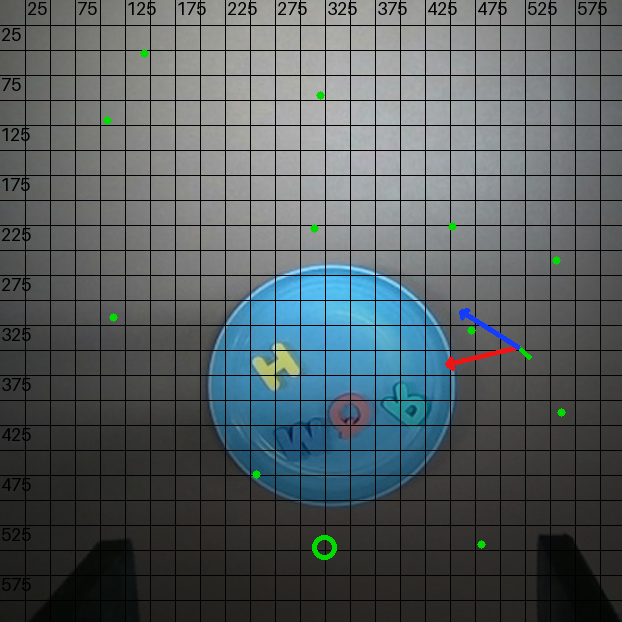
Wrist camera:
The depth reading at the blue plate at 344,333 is five hundred sixty millimetres.
